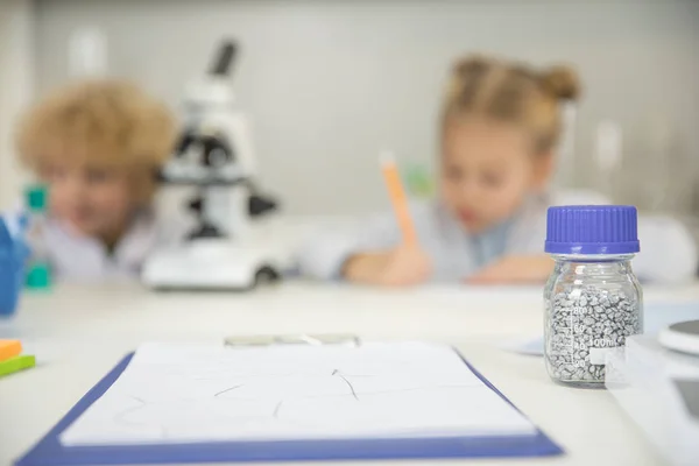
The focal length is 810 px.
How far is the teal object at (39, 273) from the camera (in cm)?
134.9
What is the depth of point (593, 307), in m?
0.554
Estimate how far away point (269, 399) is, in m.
0.517
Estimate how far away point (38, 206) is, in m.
1.380
